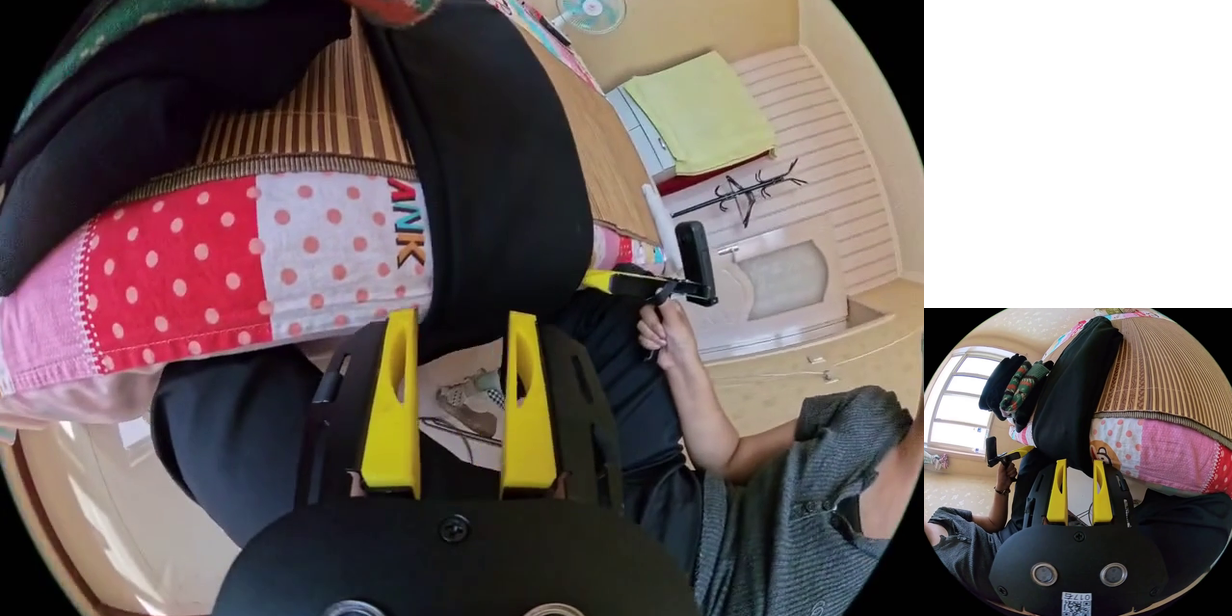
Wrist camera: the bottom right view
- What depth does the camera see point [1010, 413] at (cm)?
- About 35.6 cm.
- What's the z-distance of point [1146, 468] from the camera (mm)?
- I'd say 112 mm.
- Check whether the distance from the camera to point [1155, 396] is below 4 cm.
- No
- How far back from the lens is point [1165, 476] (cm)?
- About 9.5 cm from the camera.
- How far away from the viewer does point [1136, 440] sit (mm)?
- 110 mm.
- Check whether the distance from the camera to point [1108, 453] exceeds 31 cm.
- No
